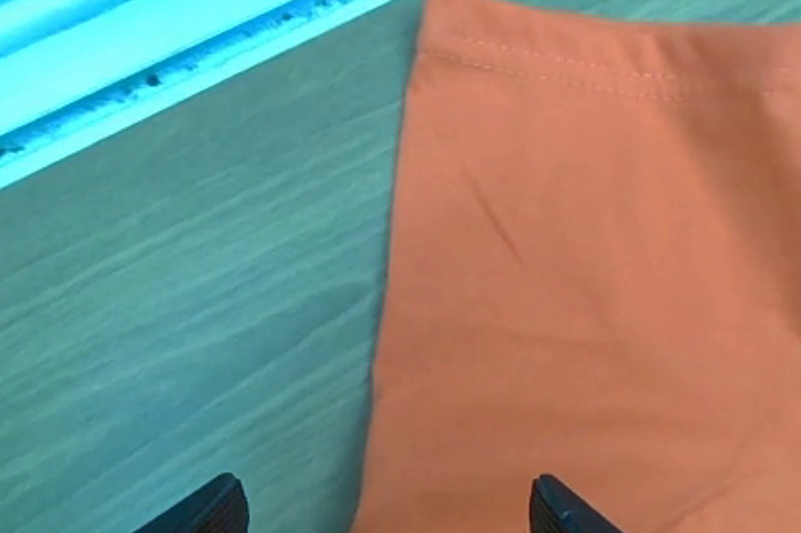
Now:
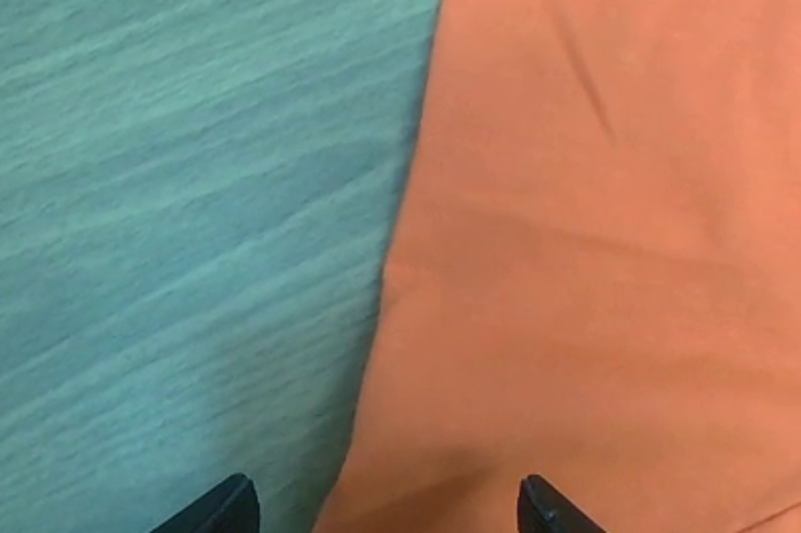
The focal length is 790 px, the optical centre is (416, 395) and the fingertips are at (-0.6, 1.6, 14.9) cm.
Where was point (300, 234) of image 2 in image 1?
[311, 351]
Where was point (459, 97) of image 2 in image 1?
[413, 247]
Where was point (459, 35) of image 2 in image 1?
[409, 205]
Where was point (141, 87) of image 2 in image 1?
[193, 262]
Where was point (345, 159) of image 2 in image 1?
[338, 297]
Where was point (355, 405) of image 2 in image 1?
[361, 467]
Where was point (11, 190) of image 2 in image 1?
[105, 341]
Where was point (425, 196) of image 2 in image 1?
[396, 316]
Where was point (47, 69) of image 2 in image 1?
[128, 257]
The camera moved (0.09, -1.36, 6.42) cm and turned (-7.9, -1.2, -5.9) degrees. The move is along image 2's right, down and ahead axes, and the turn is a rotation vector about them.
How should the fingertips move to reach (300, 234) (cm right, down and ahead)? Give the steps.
Match in image 1: (311, 351)
Lens distortion: small
Without the rotation = (311, 351) rotated by (7.9, 1.2, 5.9) degrees = (337, 231)
Parallax in x = 337 - 300 = 37 px
Pixels from centre = 337 - 416 = -79 px
Depth = (focal length * move right - pixels from centre * move ahead) / parallax = (790 * 0.09 - (-79) * 6.42) / 37 = (71.1 - (-507.18)) / 37 = 578.28 / 37 = 15.6 cm
Right of the camera = (x - centre x) * depth / focal length = (300 - 416) * 15.6 / 790 = -2.3 cm
Down from the camera = (y - centre y) * depth / focal length = (234 - 395) * 15.6 / 790 = -3.2 cm
Offset = (right, down, depth) - fingertips = (-2.3, -3.2, 15.6) - (-0.6, 1.6, 14.9) = (-1.7, -4.8, 0.7) cm
Would closing now pinch that exact spot? no
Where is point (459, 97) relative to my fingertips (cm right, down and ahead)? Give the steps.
Match in image 1: (413, 247)
Lens distortion: small, but there's too little parallax to triangulate reliably
Depth by eye: about 16.1 cm
Right of the camera = (x - centre x) * depth / focal length = (459 - 416) * 16.1 / 790 = 0.9 cm
Down from the camera = (y - centre y) * depth / focal length = (97 - 395) * 16.1 / 790 = -6.1 cm
Offset = (right, down, depth) - fingertips = (0.9, -6.1, 16.1) - (-0.6, 1.6, 14.9) = (1.5, -7.7, 1.2) cm
Would closing now pinch that exact spot? no
